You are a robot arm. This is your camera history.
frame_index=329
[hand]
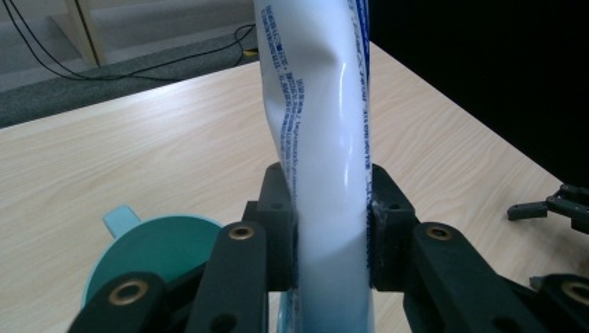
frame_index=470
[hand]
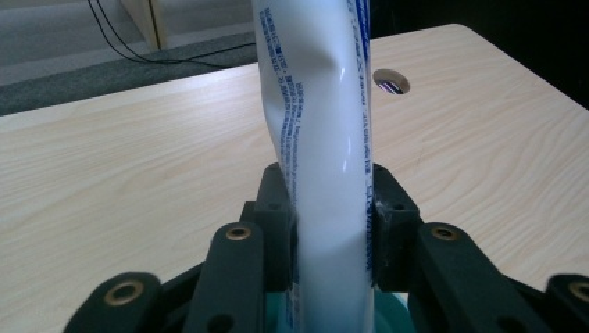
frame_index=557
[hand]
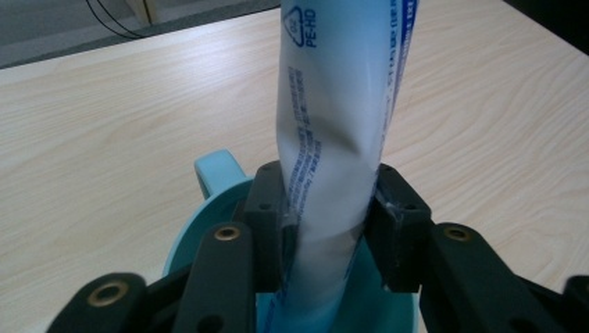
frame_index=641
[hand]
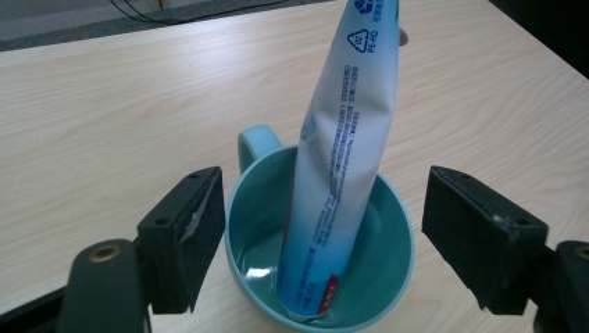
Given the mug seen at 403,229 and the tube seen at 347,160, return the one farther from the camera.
The mug

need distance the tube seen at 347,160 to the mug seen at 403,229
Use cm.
5.3 cm

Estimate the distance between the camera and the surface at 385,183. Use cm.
15.4 cm

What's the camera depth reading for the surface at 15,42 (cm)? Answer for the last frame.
109.3 cm

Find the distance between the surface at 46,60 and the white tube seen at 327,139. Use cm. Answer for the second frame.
155.7 cm

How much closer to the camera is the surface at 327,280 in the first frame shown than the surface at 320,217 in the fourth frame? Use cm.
5.2 cm

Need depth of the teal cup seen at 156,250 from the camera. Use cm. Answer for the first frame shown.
19.9 cm

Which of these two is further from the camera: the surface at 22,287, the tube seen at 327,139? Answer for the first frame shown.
The surface at 22,287

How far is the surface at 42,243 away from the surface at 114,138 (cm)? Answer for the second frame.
9.8 cm

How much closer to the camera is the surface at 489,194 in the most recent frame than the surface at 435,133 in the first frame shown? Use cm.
38.0 cm

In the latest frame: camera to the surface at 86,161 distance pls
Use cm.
23.5 cm

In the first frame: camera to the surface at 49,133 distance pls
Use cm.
32.1 cm

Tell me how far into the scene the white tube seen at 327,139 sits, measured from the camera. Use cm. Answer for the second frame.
7.8 cm

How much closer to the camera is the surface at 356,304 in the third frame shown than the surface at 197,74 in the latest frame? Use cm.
17.8 cm

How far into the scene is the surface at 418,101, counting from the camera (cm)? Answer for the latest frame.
34.2 cm

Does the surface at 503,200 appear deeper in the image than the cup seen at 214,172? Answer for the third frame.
Yep

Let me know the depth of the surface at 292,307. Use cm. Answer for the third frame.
8.8 cm

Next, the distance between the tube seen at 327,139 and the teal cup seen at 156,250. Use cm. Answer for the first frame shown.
16.8 cm

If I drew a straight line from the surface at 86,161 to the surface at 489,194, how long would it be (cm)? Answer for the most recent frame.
26.5 cm

